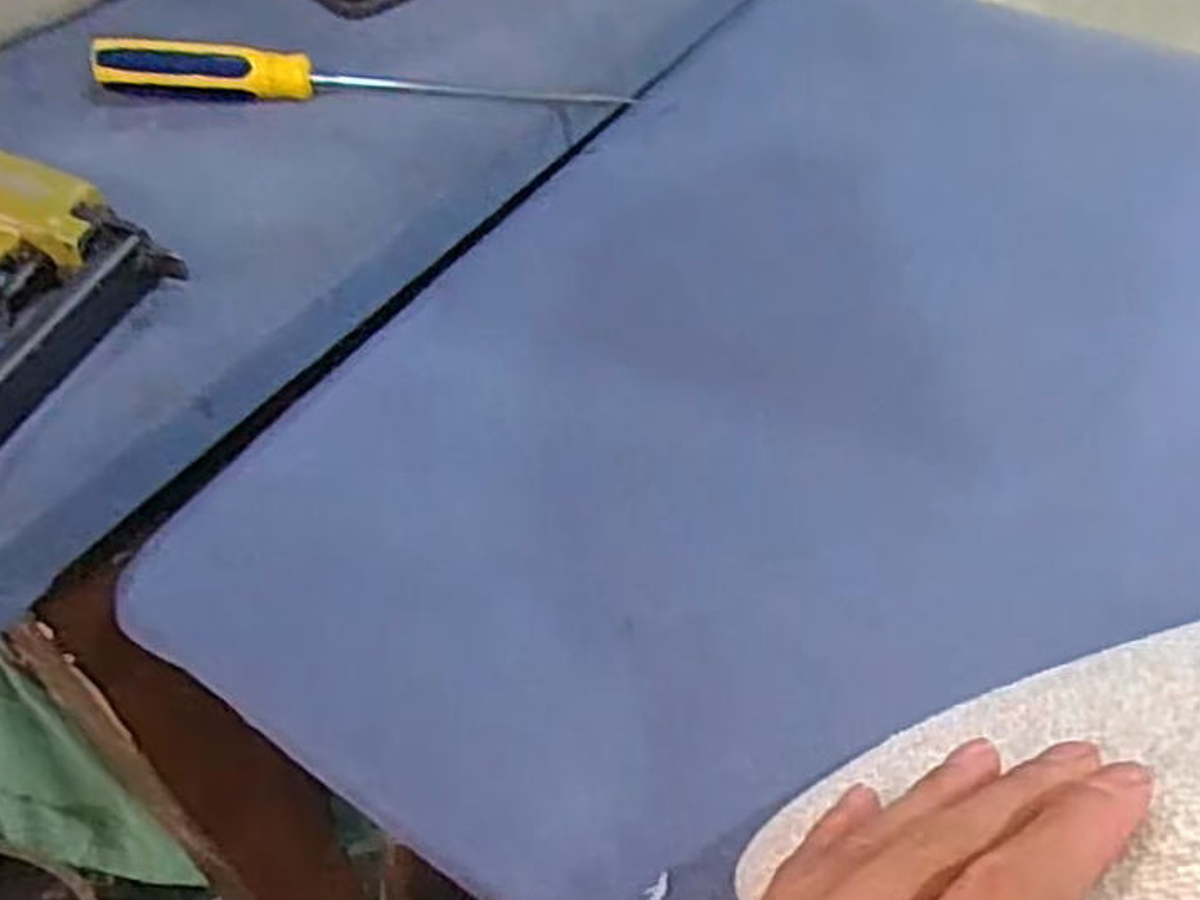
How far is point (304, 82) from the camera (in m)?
0.594
